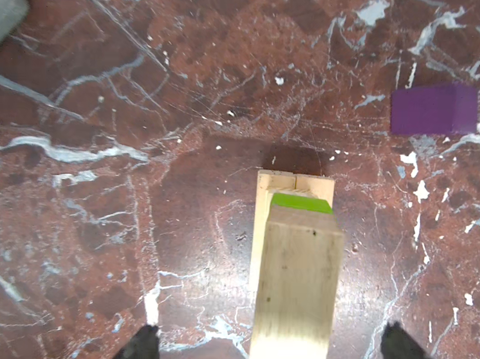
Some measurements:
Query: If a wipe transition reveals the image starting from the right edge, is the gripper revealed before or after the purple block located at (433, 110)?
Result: After.
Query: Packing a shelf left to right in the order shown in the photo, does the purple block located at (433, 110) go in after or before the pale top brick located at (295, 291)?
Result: After.
